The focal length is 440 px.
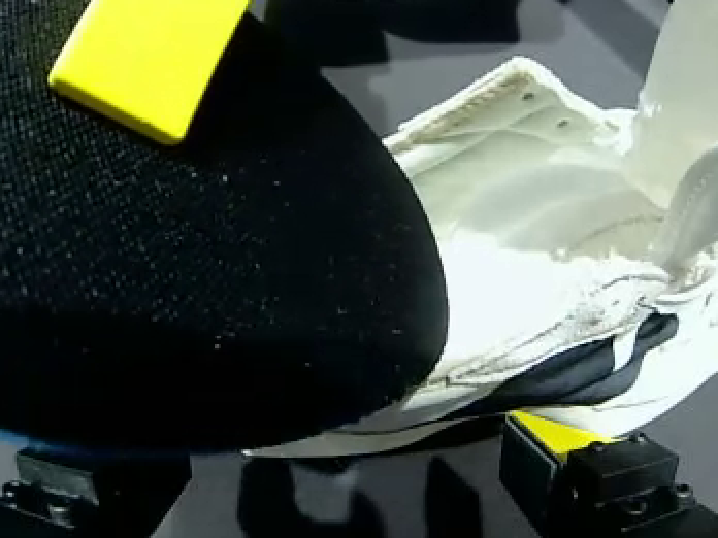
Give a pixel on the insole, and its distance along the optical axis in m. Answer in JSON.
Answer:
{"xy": [31, 225], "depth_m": 0.036}

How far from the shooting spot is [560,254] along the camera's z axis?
17.8 centimetres

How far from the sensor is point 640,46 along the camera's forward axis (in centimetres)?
30.7

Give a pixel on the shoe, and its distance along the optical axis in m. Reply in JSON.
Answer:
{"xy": [543, 244], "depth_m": 0.175}

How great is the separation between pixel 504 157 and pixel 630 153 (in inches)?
1.65

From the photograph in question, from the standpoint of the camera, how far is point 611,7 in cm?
34.3

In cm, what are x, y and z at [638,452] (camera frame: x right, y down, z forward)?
(5.9, 3.9, 7.3)

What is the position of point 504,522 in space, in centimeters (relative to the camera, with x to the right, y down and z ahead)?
(6.0, 10.6, 15.3)

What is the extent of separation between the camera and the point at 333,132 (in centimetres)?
8.8

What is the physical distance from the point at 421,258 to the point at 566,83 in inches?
10.38

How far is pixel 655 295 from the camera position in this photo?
9.2cm

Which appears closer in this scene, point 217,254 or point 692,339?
point 217,254

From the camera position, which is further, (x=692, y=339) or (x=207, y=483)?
(x=207, y=483)

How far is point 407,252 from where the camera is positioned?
94mm

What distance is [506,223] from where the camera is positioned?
0.164m

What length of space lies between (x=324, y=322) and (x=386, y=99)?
0.779 feet

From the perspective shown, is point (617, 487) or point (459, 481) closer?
point (617, 487)

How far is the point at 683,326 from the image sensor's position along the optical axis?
0.128m

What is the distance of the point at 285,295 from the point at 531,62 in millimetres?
84
